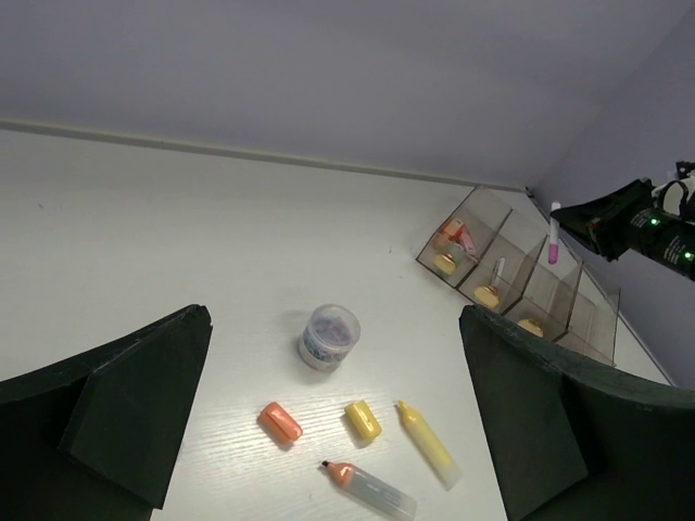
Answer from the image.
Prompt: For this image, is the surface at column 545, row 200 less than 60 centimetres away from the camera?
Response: no

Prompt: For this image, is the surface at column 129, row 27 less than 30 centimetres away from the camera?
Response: no

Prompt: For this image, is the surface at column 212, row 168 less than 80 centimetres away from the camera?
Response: yes

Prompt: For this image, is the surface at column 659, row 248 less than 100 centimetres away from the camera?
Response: yes

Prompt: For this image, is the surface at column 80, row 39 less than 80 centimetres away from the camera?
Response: yes

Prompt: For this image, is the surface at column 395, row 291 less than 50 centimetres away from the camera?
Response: no

